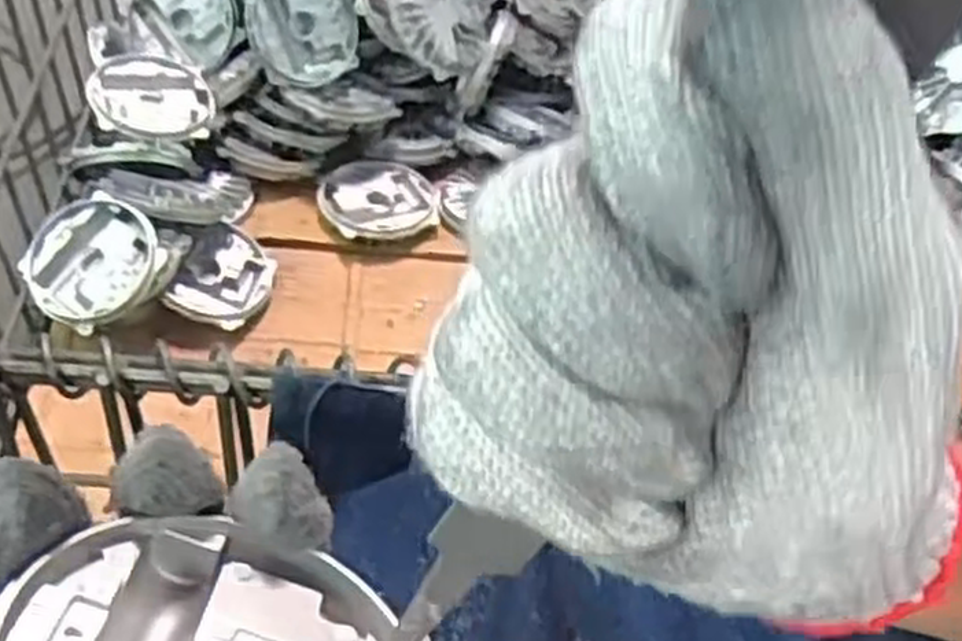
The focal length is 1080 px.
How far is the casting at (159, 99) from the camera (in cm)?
99.0
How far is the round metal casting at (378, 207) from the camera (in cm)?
102.0
